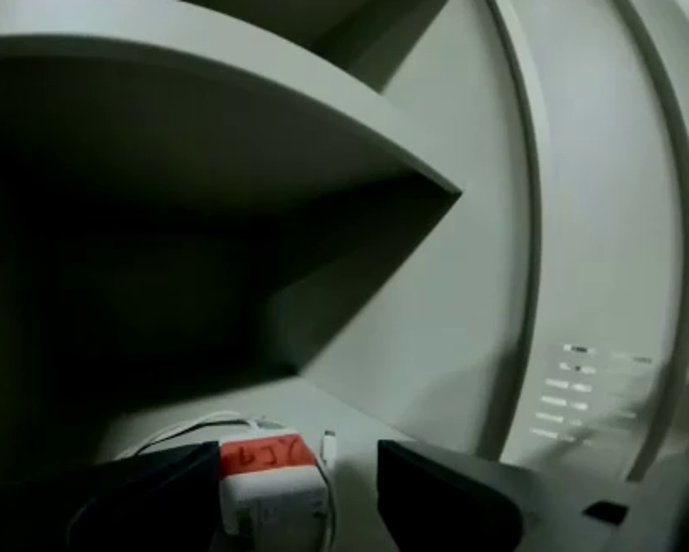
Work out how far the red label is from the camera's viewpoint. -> The camera is separated from the red label by 11.7 centimetres.
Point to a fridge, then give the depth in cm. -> I can't see the fridge here.
